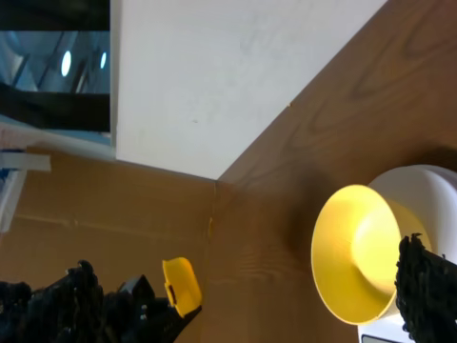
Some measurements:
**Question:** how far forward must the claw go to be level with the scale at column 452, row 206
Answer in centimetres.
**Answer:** 13.0 centimetres

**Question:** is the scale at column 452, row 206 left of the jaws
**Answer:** no

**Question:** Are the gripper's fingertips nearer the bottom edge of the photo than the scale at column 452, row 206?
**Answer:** yes

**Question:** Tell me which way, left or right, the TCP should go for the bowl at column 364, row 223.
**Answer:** right

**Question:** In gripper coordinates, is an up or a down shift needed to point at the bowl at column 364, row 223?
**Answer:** down

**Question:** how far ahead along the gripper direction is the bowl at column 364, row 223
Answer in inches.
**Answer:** 7.5 inches

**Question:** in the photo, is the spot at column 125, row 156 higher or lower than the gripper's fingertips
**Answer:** higher

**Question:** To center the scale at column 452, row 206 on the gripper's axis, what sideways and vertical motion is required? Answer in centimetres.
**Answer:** right 16.4 centimetres, down 5.1 centimetres

